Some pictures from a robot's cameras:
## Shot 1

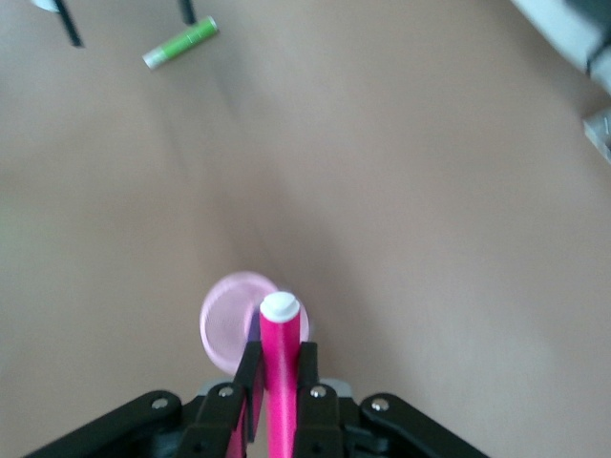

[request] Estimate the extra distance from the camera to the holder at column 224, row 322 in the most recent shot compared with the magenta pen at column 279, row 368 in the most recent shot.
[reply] Just about 227 mm.
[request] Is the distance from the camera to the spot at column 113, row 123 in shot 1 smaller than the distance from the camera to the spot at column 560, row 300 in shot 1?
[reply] no
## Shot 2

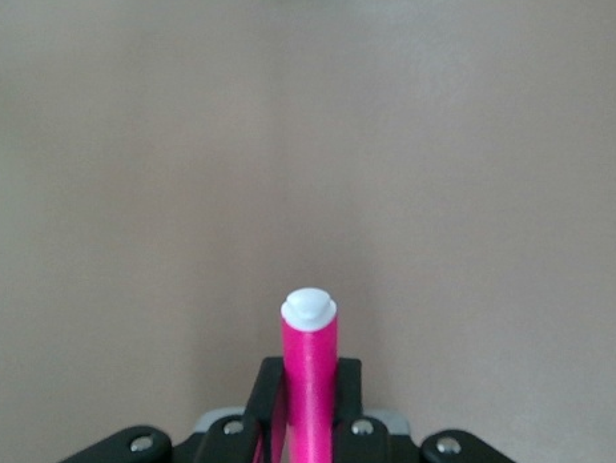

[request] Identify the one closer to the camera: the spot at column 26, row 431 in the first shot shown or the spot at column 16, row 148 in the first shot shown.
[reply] The spot at column 26, row 431 in the first shot shown, I think.
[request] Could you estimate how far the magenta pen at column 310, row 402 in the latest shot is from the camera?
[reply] Depth: 148 mm.
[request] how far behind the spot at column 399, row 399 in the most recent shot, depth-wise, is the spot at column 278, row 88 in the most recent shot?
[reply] 109 mm, approximately.
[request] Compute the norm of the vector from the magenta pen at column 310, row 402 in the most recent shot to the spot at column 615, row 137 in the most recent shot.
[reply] It's about 369 mm.
